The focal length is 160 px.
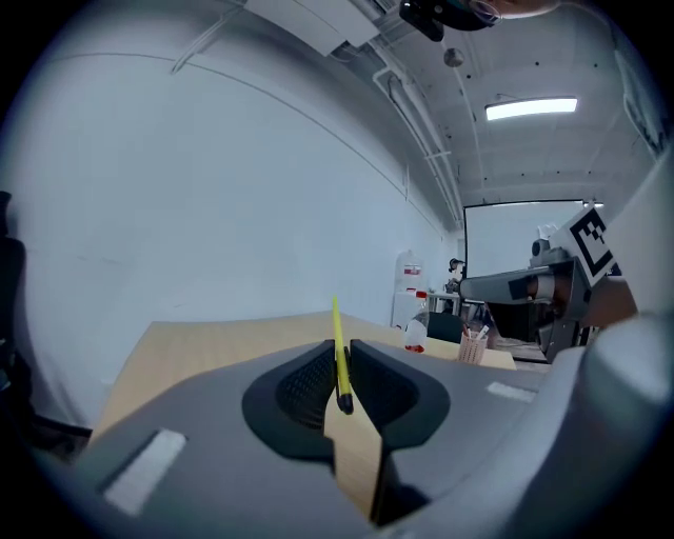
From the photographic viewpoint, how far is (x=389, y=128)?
66.01 inches

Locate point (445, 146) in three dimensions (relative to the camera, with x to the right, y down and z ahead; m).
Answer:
(1.447, -1.633, 1.592)

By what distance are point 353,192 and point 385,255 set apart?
69.1 cm

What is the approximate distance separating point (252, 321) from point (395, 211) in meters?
1.714

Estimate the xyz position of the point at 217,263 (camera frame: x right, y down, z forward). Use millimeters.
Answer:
(-526, -17, 595)

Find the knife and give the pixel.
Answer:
(338, 353)

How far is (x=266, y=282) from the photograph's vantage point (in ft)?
2.486

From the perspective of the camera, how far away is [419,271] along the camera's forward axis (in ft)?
5.215

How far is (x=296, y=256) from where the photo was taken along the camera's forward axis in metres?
0.873

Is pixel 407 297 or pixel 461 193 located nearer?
pixel 407 297

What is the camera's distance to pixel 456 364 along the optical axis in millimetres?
60

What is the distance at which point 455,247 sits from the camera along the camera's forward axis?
402.6cm

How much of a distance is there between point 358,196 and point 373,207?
0.701 ft

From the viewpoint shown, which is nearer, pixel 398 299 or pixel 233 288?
pixel 233 288

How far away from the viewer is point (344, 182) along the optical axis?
1.127 metres

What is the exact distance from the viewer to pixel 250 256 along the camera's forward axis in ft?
2.286

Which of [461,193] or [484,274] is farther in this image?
[461,193]

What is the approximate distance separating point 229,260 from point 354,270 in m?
0.850
